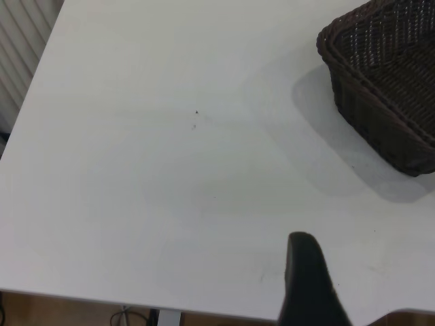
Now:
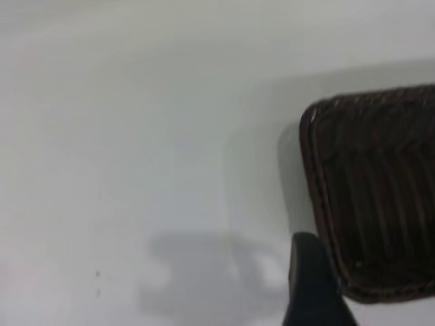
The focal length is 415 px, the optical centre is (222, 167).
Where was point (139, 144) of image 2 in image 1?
[249, 26]
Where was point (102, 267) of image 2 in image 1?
[203, 106]
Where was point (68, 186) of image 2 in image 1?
[183, 45]
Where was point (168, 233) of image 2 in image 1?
[265, 92]
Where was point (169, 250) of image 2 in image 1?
[264, 104]
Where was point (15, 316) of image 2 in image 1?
[119, 128]
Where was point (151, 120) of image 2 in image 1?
[262, 11]
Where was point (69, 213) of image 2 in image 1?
[181, 64]
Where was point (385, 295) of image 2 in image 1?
out of view
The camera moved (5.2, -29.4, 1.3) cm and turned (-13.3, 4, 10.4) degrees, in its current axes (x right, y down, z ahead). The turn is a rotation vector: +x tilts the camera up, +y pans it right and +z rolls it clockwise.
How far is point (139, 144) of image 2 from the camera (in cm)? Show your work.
Match in image 1: (249, 26)
Lens distortion: small
With the camera's turn undone = (249, 26) rotated by (13.3, -4, -10.4) degrees = (183, -93)
Shift in y = -93 − 144 = -237 px
Pixels from centre = -93 − 167 = -260 px
Depth = (focal length × move down − pixels from centre × move ahead) / shift = (415 × (-29.4) − (-260) × 1.3) / (-237) = (-12201 − (-338)) / (-237) = -11863 / (-237) = 50.1 cm
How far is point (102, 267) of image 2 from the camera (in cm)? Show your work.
Match in image 1: (203, 106)
Lens distortion: small
With the camera's turn undone = (203, 106) rotated by (13.3, -4, -10.4) degrees = (151, 10)
Shift in y = 10 − 267 = -257 px
Pixels from centre = 10 − 167 = -157 px
Depth = (focal length × move down − pixels from centre × move ahead) / shift = (415 × (-29.4) − (-157) × 1.3) / (-257) = (-12201 − (-204.1)) / (-257) = -11996.9 / (-257) = 46.7 cm
